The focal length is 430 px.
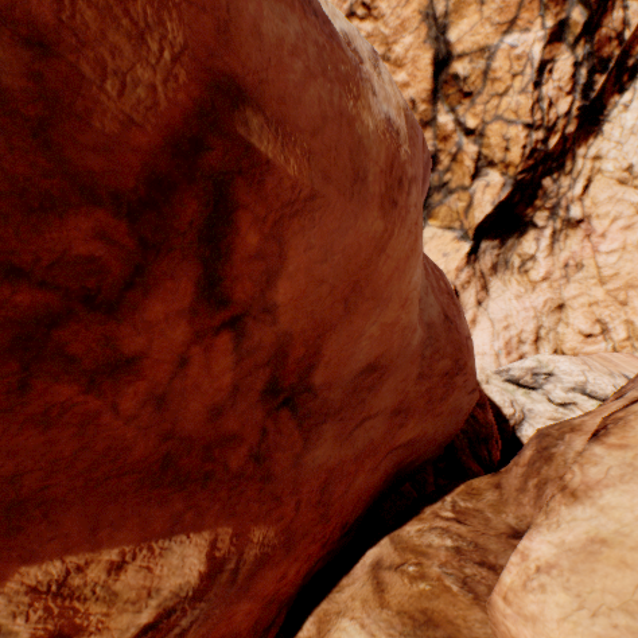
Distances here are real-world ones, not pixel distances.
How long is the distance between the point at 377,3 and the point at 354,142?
21520 mm

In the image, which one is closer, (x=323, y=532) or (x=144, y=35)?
(x=144, y=35)

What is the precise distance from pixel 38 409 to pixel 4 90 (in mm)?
1799

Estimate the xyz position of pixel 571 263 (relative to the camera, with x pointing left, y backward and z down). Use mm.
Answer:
(-13205, -22960, -2837)

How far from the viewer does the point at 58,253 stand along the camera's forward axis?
232 cm

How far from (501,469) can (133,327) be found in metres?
7.72

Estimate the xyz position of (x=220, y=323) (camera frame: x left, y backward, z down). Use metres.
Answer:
(0.77, -3.34, 0.05)

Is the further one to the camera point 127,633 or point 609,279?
point 609,279

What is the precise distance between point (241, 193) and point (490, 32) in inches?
852

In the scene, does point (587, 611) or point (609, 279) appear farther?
point (609, 279)

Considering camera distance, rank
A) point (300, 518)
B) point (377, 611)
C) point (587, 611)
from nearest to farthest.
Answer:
point (587, 611) → point (300, 518) → point (377, 611)

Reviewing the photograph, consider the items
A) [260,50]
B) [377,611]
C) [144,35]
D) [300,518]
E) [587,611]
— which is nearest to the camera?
[144,35]

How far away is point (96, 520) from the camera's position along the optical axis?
350cm

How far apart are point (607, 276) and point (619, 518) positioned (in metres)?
23.3

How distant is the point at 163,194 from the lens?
2554mm

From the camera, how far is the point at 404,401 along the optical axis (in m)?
6.75

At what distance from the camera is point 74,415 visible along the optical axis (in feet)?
9.54

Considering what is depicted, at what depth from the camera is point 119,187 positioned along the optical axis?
2.37m

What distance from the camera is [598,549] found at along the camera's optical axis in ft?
10.8

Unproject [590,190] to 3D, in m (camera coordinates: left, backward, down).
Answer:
(-13.66, -22.41, -6.38)

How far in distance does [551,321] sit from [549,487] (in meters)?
18.9

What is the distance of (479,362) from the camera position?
858 inches

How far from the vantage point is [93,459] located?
324 cm
